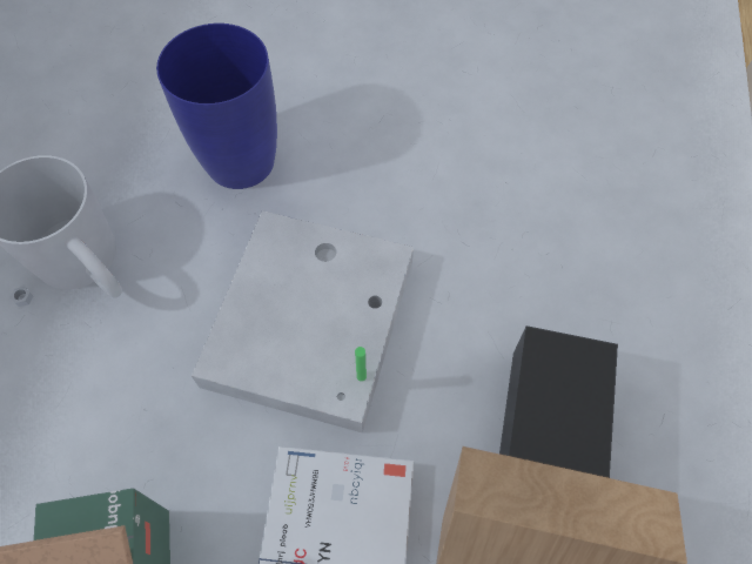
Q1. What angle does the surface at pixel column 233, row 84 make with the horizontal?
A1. ~86°

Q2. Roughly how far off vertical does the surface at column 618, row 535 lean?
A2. ~69°

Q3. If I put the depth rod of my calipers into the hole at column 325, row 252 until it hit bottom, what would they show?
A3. ~9mm

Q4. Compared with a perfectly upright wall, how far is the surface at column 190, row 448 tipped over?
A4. ~90°

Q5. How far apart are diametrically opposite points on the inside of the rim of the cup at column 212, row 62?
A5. ~77mm

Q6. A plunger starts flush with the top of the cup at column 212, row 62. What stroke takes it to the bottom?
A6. ~111mm

